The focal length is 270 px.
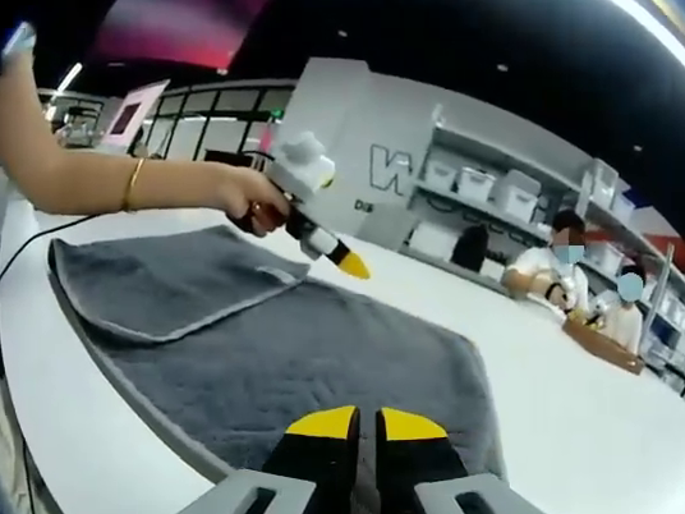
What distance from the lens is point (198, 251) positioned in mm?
353

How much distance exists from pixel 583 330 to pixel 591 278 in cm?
199.2

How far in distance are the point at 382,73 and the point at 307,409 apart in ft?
11.105

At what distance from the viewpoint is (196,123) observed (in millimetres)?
3897

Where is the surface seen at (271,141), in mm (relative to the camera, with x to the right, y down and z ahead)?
(-801, -1311, 2777)

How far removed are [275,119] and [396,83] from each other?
1826 millimetres

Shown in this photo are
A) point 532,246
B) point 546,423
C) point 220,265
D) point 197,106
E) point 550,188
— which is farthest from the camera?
point 197,106

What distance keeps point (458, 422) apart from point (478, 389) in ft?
0.188

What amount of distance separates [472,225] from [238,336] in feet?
8.973

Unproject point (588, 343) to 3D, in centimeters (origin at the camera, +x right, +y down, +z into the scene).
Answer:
(76.9, 24.6, 54.9)

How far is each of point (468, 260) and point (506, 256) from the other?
1.756ft

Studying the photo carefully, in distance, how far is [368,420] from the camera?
0.153 m

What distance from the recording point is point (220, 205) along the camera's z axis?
0.279 metres

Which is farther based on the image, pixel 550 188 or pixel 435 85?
pixel 435 85

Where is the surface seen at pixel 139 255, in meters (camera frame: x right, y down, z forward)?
(-0.249, -0.010, 0.264)

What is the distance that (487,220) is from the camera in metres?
2.470

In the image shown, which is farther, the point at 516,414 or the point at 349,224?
the point at 349,224

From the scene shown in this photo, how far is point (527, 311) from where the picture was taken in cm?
81.8

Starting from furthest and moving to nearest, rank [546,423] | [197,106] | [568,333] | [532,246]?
[197,106]
[532,246]
[568,333]
[546,423]

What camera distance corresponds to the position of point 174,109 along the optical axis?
4.021 meters

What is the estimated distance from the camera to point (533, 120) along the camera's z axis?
2209 millimetres

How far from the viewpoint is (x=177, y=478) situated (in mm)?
74
